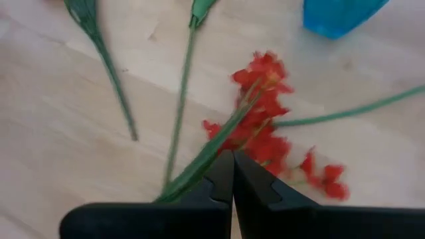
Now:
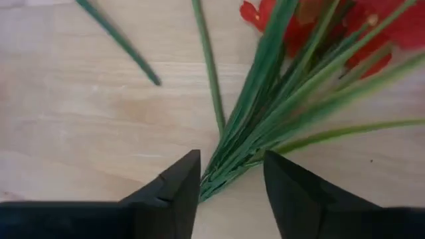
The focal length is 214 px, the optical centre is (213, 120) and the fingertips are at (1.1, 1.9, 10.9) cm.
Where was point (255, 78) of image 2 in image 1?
[196, 163]
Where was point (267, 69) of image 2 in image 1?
[203, 162]
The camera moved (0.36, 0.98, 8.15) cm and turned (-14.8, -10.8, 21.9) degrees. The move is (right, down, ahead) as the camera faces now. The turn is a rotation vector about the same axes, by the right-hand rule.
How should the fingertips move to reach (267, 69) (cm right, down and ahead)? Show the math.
In image 1: (203, 162)
Lens distortion: small
Without the rotation = (203, 162) rotated by (14.8, 10.8, -21.9) degrees = (249, 101)
Parallax in y = 101 - 69 = 32 px
Pixels from centre = 101 - 120 = -19 px
Depth = (focal length * move down - pixels from centre * move ahead) / parallax = (214 * 0.98 - (-19) * 8.15) / 32 = (209.72 - (-154.85)) / 32 = 364.57 / 32 = 11.4 cm
Right of the camera = (x - centre x) * depth / focal length = (267 - 213) * 11.4 / 214 = 2.9 cm
Down from the camera = (y - centre y) * depth / focal length = (69 - 120) * 11.4 / 214 = -2.7 cm
From the fingertips = (right, down, depth) - fingertips = (2.9, -2.7, 11.4) - (1.1, 1.9, 10.9) = (1.8, -4.6, 0.5) cm
Would the fingertips close on that exact spot? no
